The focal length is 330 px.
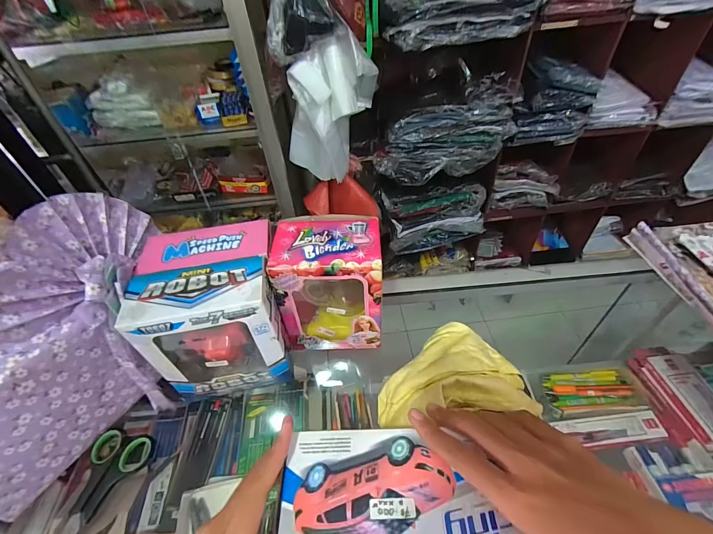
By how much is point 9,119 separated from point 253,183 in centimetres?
53.0

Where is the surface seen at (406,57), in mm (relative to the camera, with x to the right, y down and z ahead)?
(157, -655, 1038)

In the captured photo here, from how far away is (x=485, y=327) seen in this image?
162.7 cm

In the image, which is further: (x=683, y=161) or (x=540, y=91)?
(x=683, y=161)

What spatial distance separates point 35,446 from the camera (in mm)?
288

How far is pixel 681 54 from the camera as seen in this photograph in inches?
36.49

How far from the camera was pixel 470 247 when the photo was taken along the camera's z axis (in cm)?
143.7

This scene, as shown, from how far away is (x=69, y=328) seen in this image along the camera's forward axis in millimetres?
288

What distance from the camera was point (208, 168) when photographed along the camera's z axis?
42.29 inches

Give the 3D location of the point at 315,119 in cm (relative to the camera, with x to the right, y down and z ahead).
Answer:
(-10.2, -37.3, 83.5)

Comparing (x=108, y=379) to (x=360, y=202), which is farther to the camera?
(x=360, y=202)

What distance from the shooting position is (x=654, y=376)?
1.763 ft

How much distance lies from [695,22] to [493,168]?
58.3 centimetres

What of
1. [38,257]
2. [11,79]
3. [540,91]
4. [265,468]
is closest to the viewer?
[265,468]

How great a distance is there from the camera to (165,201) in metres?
1.13

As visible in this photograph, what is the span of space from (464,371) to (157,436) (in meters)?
0.50

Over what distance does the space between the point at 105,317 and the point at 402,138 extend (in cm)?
88.6

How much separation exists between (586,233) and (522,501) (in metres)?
1.54

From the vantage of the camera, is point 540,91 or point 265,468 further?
point 540,91

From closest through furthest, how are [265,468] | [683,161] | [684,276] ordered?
[265,468] → [684,276] → [683,161]

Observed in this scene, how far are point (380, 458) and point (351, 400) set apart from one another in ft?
1.11

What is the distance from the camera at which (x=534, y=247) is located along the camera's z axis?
1492mm

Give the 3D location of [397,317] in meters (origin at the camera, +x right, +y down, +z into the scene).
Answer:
(0.213, 0.258, 1.704)
